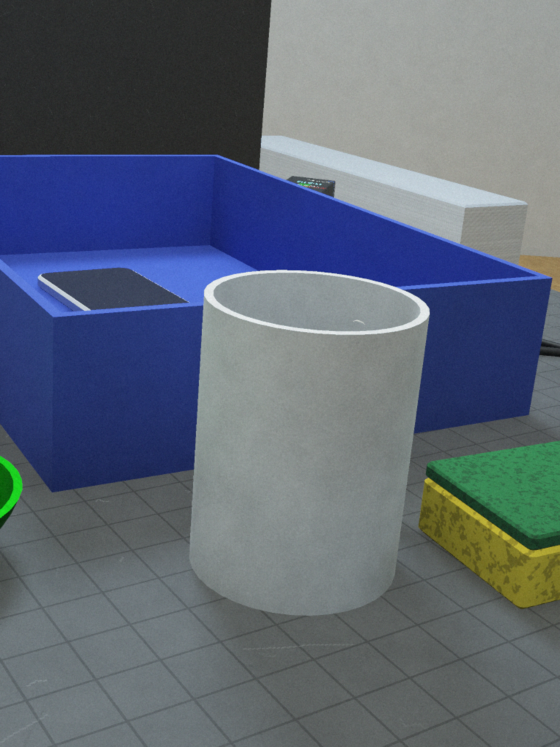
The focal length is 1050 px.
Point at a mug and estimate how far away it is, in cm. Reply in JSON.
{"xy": [304, 438], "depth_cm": 33.5}
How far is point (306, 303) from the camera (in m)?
0.40
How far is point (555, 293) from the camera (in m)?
0.81
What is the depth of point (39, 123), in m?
1.01
